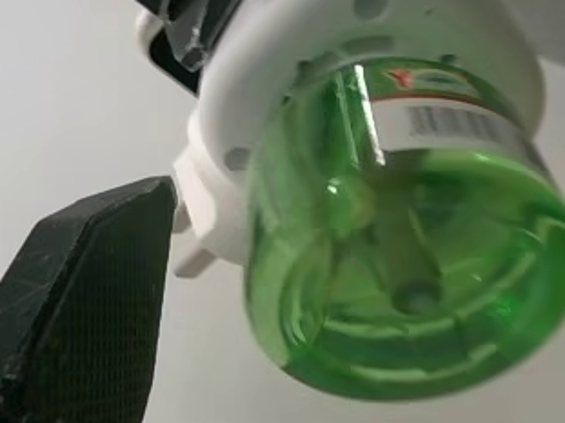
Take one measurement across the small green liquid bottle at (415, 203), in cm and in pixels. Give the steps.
True span ≈ 5.0 cm
Opposite edges: (409, 397), (420, 62)
Span in pixels = √((420 - 409)² + (397 - 62)²) = 335 px
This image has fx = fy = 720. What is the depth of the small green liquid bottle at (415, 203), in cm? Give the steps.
Depth = focal length × true span / span in pixels = 720 × 5.0 / 335 = 10.7 cm
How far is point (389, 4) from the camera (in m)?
0.11
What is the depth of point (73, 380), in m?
0.07
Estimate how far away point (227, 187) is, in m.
0.13
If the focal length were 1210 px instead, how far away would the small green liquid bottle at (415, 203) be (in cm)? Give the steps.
Depth = focal length × true span / span in pixels = 1210 × 5.0 / 335 = 18.1 cm
